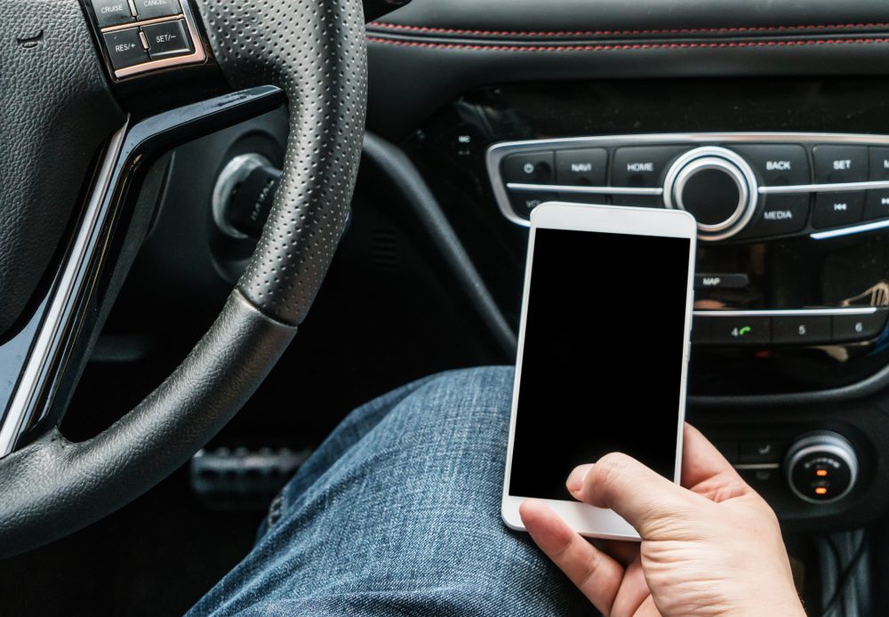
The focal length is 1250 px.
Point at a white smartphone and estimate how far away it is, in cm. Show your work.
Pixel: (600, 354)
Endpoints: (568, 522), (627, 207)
Apparent span = √((627 − 568)² + (522 − 207)²) = 320 px
Actual span ≈ 13.8 cm
Depth = focal length × actual span / apparent span = 1250 × 13.8 / 320 = 53.9 cm
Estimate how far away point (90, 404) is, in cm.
64.9
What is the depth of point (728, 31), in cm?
55.2
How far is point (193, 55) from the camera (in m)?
0.46
